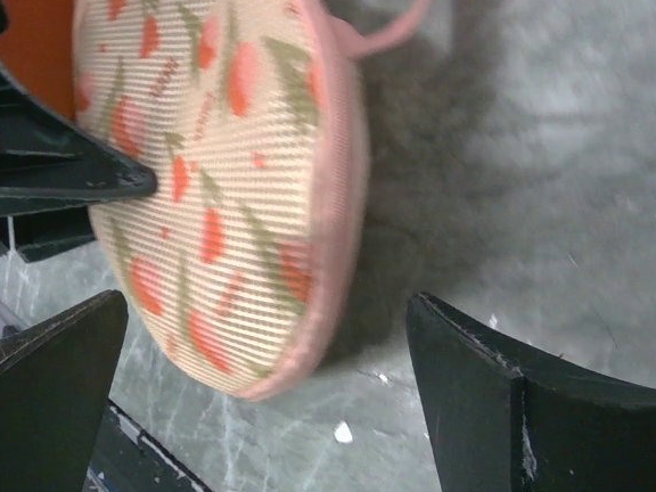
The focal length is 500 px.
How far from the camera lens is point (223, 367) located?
0.195 m

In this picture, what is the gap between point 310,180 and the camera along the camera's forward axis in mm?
154

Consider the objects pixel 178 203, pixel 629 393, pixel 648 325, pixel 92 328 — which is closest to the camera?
pixel 629 393

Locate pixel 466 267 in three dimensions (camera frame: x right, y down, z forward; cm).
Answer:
(4.8, 0.7, 17.7)

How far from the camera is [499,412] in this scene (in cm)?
8.8

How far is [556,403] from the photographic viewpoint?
2.78 inches

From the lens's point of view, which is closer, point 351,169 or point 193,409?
point 351,169

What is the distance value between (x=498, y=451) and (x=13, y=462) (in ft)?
0.281

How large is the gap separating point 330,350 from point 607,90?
13.9cm

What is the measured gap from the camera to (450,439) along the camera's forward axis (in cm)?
11.3

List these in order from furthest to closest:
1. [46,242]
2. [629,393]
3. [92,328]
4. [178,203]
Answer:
1. [46,242]
2. [178,203]
3. [92,328]
4. [629,393]

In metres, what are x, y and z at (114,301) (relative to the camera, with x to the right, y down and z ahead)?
(-0.060, 0.016, 0.134)

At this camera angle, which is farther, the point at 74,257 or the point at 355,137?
the point at 74,257

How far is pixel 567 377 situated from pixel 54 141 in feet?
0.747

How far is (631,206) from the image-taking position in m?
0.144

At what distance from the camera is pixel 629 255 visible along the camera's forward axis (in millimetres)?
144

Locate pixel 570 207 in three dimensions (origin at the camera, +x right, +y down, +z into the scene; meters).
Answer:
(0.072, -0.012, 0.155)

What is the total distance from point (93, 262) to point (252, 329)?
27.4cm

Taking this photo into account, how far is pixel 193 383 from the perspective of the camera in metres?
0.292

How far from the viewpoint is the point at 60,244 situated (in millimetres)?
249

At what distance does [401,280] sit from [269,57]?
96 millimetres

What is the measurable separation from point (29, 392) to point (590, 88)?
165 millimetres

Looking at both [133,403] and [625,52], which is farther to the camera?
[133,403]
